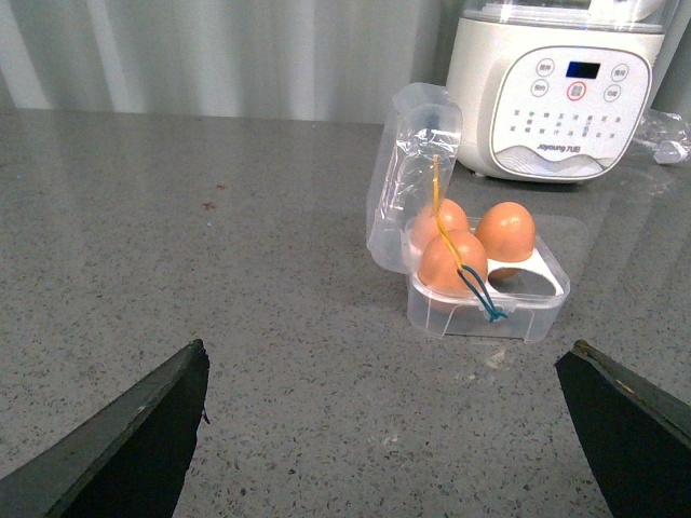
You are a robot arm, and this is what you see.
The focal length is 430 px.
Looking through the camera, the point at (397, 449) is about 20.0 centimeters away.
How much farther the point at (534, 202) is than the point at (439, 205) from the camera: 24.5 centimeters.
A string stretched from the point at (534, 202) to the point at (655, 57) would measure 17.7 centimeters.
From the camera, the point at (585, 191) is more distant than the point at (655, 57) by 8.8 centimeters.
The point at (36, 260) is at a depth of 32.8 centimeters.
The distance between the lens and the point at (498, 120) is 44.4 centimeters.
